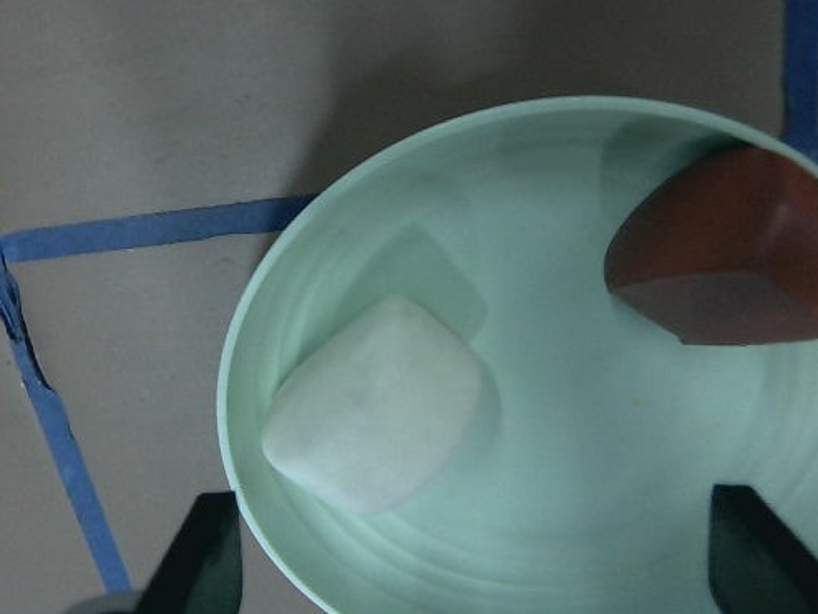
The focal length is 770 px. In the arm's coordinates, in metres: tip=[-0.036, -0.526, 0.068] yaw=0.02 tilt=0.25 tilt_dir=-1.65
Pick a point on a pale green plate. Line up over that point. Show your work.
Pale green plate: pixel (564, 520)
Spot straight below the gripper: (460, 372)
Offset right in the image ≈ 0.037 m
Offset up in the image ≈ -0.072 m
Image right, in the arm's axes = (cos(yaw), sin(yaw)) = (cos(0.02), sin(0.02)) = (1.000, 0.020)
Image up, in the arm's axes = (-sin(yaw), cos(yaw)) = (-0.020, 1.000)
Move = offset right × image right + offset up × image up = 0.037 × (1.000, 0.020) + (-0.072) × (-0.020, 1.000) = (0.038, -0.071) m
Goal = tip + move = (-0.036, -0.526) + (0.038, -0.071) = (0.002, -0.597) m
Distance to move = √(0.038² + (-0.071)²) = 0.081 m
Already lined up (within 0.02 m)? 0.081 ≥ 0.02, so no
